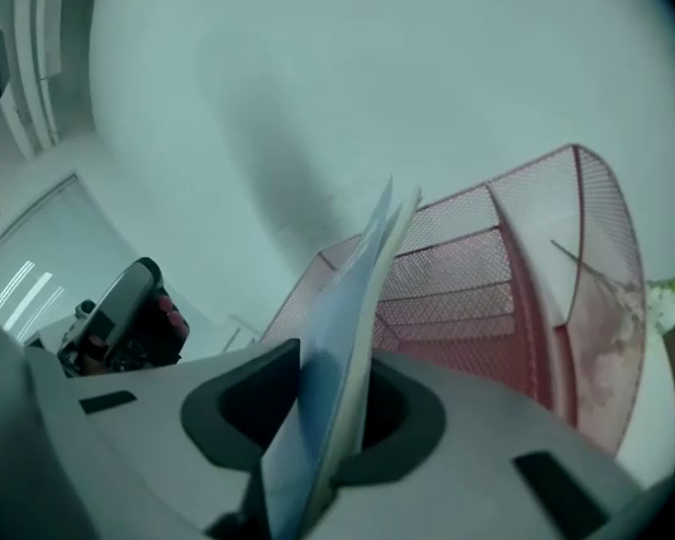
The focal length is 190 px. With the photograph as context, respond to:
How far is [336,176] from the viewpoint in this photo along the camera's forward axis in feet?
1.31

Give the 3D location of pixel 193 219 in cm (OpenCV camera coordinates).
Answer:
(-53.6, -17.9, 57.9)

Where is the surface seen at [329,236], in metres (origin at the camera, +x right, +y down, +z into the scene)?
(-0.019, -0.088, 0.498)

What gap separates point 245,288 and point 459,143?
0.83 meters

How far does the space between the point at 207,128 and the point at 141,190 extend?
0.56 metres

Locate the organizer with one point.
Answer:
[514, 271]

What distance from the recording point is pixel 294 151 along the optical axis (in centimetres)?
37.7

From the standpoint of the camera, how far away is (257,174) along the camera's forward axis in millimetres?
426

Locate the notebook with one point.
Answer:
(343,347)

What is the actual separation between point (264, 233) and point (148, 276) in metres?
0.46

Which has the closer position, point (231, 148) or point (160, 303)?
point (160, 303)

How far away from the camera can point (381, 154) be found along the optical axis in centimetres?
33.8

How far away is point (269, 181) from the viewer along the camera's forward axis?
1.426ft

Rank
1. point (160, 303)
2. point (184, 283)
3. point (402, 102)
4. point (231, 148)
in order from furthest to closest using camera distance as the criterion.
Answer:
point (184, 283), point (231, 148), point (402, 102), point (160, 303)

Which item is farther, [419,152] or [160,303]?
[419,152]

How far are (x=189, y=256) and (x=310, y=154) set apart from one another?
749 mm

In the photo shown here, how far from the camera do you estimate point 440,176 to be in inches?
13.04

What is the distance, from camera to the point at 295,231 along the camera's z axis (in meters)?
0.51

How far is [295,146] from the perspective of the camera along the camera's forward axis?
1.214 ft
